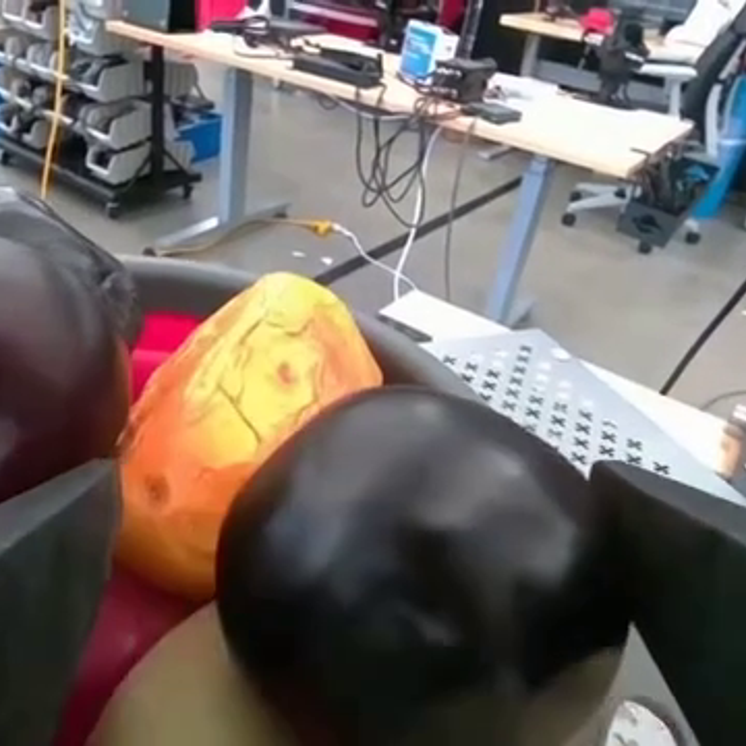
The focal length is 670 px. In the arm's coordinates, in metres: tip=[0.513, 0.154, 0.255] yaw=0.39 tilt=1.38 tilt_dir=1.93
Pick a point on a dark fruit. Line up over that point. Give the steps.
Dark fruit: pixel (409, 550)
Where the gripper would land: (361, 497)
Error right in the image ≈ 0.003 m
Error up in the image ≈ -0.022 m
Image right, in the arm's axes = (cos(yaw), sin(yaw)) = (cos(0.39), sin(0.39)) = (0.925, 0.380)
Image up, in the arm's axes = (-sin(yaw), cos(yaw)) = (-0.380, 0.925)
Move = error right × image right + error up × image up = 0.003 × (0.925, 0.380) + (-0.022) × (-0.380, 0.925) = (0.011, -0.019) m
New position = tip + move = (0.513, 0.154) + (0.011, -0.019) = (0.524, 0.135) m
Distance to move = √(0.011² + (-0.019)²) = 0.022 m
Lined up to begin with (within 0.02 m)? 0.022 ≥ 0.02, so no
